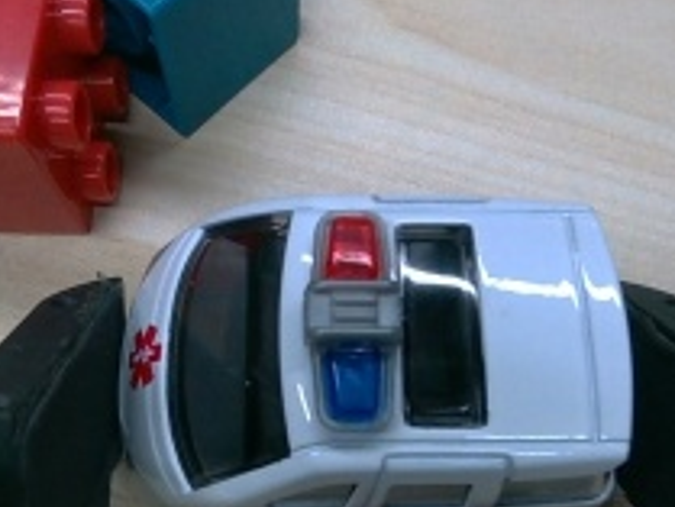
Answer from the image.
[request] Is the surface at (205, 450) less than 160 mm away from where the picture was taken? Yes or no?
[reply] Yes.
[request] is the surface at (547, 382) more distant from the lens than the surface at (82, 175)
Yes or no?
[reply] No.
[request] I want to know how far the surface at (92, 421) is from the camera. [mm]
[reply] 72
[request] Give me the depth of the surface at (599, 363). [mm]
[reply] 63
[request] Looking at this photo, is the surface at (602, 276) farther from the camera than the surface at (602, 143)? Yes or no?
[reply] No.
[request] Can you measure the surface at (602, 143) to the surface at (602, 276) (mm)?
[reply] 66
